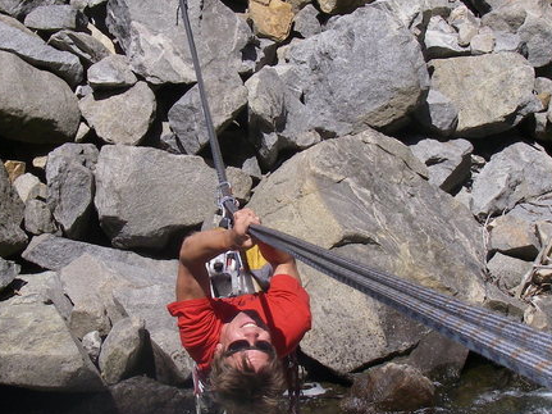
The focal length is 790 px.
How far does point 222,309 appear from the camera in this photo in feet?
11.5

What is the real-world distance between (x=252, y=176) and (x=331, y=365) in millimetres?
1742

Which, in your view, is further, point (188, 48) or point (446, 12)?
point (446, 12)

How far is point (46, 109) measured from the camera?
18.4ft

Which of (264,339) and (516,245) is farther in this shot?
(516,245)

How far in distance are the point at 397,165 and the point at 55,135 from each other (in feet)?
8.26

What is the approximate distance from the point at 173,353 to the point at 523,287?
2.51 meters

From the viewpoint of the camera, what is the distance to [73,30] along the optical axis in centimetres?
627

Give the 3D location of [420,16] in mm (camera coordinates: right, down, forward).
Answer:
(1190, -1573, 6682)

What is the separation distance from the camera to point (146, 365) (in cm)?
474

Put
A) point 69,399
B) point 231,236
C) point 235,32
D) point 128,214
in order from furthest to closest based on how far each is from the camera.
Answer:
point 235,32, point 128,214, point 69,399, point 231,236

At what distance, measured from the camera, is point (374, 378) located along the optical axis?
15.8ft

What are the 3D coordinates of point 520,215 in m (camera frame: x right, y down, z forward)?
(1.89, 0.07, 6.26)

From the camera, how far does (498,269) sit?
5.73 meters

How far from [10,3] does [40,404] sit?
11.0 feet

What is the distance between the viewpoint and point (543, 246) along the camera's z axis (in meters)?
5.87

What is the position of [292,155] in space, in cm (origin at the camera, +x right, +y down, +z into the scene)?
(12, -38, 599)

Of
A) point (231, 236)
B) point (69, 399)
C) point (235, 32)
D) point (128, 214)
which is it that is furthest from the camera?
point (235, 32)

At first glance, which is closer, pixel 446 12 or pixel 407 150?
pixel 407 150

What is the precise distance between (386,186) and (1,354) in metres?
2.87

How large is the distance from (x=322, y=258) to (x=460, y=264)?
3.22 metres

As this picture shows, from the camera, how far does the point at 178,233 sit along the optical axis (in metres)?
5.52

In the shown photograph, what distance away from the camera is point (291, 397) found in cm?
358
